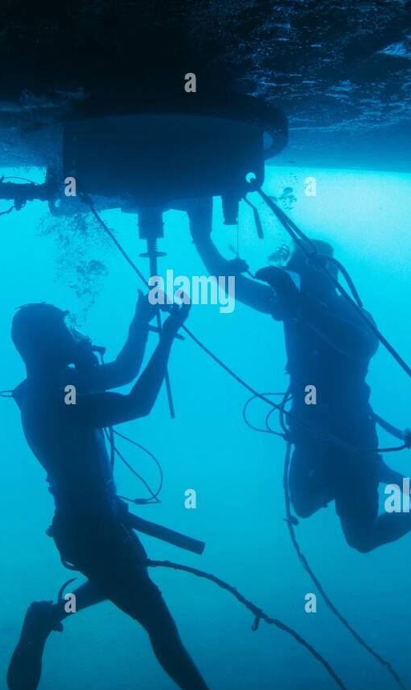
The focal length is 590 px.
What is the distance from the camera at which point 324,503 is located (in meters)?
5.82

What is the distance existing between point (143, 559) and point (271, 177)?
588 centimetres

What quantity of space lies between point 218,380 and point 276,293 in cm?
5673

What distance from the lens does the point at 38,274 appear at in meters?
66.1

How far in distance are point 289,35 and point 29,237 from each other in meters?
63.5

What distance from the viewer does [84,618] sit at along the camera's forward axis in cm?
1137

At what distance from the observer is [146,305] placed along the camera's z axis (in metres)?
4.64

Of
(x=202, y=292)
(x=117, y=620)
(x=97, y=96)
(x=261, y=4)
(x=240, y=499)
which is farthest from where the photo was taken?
(x=240, y=499)

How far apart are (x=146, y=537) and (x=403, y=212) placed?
31037 millimetres

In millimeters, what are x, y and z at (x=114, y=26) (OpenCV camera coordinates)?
(-435, -1517, 2765)

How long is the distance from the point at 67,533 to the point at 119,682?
5.15 m

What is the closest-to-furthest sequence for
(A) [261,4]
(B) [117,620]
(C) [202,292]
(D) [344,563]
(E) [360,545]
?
(A) [261,4]
(C) [202,292]
(E) [360,545]
(B) [117,620]
(D) [344,563]

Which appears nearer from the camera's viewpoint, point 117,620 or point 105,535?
point 105,535

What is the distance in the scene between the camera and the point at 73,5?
2533 mm

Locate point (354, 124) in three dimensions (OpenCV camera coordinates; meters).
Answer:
(1.22, -1.81, 4.83)

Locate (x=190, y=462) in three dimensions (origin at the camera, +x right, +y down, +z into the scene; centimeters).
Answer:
(-107, 816, 4135)

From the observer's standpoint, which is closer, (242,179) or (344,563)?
(242,179)

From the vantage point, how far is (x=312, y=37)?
2989mm

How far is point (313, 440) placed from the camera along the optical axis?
557 centimetres

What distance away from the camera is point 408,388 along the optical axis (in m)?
60.3

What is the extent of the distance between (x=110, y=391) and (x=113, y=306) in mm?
67538

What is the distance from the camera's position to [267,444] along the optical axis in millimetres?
45692

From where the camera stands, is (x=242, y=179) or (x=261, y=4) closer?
(x=261, y=4)
